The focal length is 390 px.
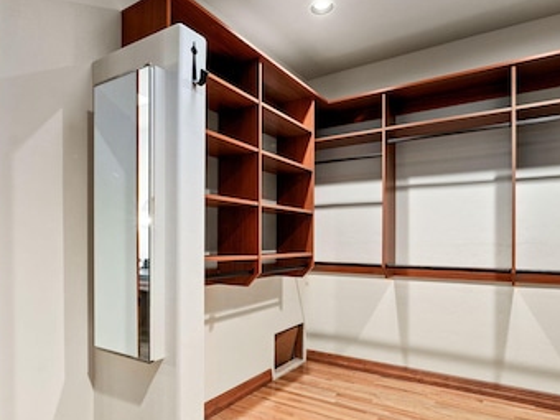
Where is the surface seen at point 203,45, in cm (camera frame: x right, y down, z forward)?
(-36, -75, 179)

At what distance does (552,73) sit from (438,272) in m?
1.73

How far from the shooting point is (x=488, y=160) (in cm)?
336

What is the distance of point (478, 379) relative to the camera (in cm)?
325

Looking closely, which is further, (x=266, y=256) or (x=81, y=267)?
(x=266, y=256)

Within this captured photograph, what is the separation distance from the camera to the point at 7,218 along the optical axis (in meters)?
1.58

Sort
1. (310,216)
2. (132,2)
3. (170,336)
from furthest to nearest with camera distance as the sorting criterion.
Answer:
(310,216), (132,2), (170,336)

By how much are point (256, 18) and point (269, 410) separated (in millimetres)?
2943

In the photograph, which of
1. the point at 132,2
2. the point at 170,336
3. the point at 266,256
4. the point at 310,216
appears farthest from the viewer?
the point at 310,216

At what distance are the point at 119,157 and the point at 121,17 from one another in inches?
37.4

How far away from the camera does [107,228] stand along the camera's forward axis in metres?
1.76

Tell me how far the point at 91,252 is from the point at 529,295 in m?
3.12

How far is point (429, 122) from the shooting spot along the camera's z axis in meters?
3.19

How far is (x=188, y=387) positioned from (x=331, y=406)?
1.62 metres

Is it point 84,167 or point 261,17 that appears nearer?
point 84,167

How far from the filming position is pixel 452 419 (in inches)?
108

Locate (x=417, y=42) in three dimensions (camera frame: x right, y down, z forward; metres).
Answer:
(1.15, -1.43, 3.52)

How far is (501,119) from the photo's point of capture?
3.19 m

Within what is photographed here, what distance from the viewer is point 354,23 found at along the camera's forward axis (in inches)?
126

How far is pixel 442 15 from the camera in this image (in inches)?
123

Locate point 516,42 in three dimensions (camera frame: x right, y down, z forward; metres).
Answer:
(1.85, -1.33, 3.33)

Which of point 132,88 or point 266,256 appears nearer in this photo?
point 132,88

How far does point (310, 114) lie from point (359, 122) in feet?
2.24
